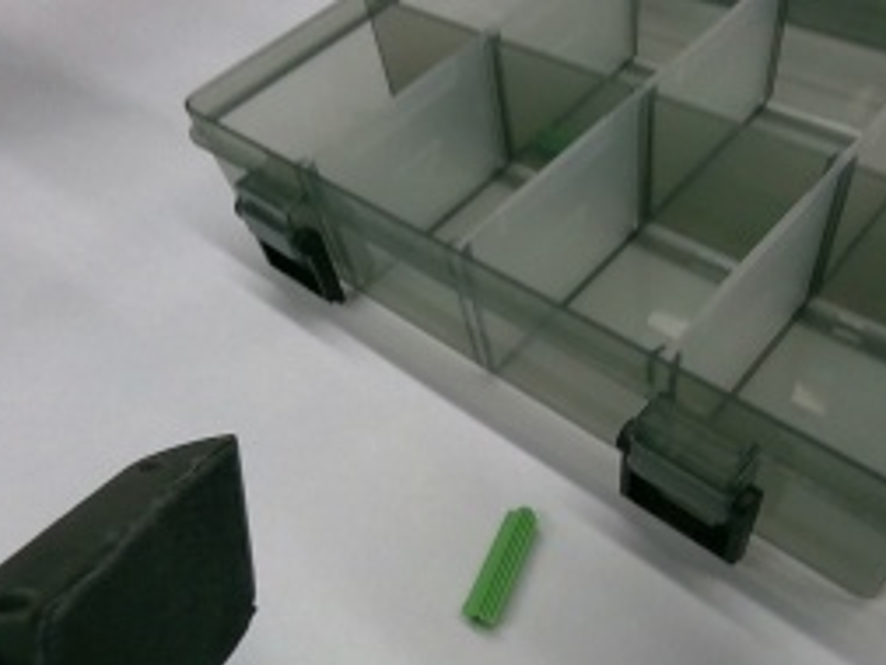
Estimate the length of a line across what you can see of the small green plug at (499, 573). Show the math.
Actual size ≈ 2.6 cm
Opposite edges: (476, 626), (529, 507)
Apparent size = sqrt((529 - 476)^2 + (626 - 507)^2) = 130 px
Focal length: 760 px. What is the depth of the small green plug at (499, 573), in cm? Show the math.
Distance from the camera = focal length * actual size / apparent size = 760 * 2.6 / 130 = 15.2 cm
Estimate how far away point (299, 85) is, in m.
0.21
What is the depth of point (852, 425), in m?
0.16
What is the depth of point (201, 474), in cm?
7.7
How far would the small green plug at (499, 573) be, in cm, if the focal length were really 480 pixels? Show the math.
Distance from the camera = focal length * actual size / apparent size = 480 * 2.6 / 130 = 9.6 cm
